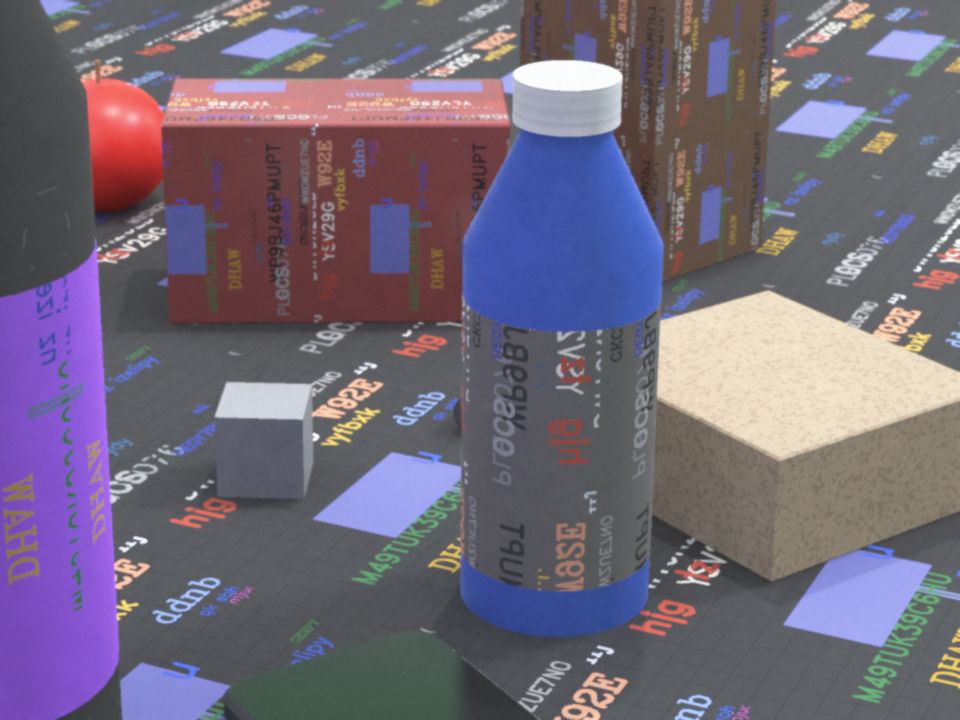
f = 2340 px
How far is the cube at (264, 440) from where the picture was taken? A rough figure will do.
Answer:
Approx. 756mm.
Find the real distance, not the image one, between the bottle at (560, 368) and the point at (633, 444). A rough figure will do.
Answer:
Approx. 36mm.
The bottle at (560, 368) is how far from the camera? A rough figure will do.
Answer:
Approx. 648mm.
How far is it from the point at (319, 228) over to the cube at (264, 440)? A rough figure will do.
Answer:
Approx. 155mm.
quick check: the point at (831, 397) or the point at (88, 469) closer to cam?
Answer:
The point at (88, 469).
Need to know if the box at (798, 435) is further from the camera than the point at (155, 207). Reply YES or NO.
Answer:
NO.
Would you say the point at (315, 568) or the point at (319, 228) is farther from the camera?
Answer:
The point at (319, 228).
